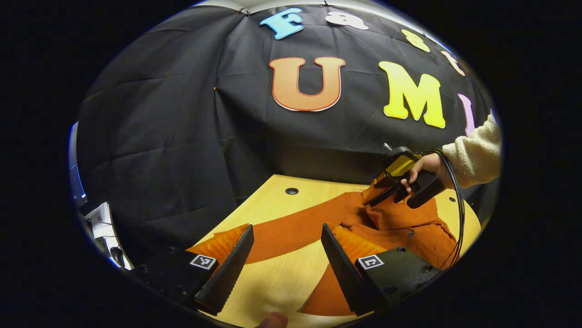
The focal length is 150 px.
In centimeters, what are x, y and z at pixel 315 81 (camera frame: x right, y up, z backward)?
(9.7, 36.9, -46.1)

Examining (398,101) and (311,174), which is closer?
(398,101)

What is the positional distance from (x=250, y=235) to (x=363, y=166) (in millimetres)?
526

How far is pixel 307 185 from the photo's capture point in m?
0.590

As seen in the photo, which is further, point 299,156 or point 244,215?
point 299,156

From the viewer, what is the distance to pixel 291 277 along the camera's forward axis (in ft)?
0.643

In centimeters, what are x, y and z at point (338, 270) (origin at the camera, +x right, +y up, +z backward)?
(3.5, -8.6, -7.6)

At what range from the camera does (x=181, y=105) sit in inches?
16.27

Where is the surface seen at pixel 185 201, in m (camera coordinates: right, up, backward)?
(-0.487, -0.182, -0.534)

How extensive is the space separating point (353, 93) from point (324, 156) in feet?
0.987

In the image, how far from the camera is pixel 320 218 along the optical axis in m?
0.372

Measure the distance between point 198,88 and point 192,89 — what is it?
3.0 cm

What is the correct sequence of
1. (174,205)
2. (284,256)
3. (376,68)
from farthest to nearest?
(174,205) → (376,68) → (284,256)

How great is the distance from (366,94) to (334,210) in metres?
0.471

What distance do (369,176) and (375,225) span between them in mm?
288

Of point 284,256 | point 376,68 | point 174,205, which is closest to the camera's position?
point 284,256

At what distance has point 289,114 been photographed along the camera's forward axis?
20.50 inches

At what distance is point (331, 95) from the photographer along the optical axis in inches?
18.16

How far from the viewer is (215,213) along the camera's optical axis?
0.639 meters

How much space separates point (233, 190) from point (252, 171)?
14.5cm

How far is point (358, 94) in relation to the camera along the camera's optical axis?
1.410 feet

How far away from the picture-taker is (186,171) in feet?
1.675

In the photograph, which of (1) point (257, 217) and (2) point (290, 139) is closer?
(1) point (257, 217)
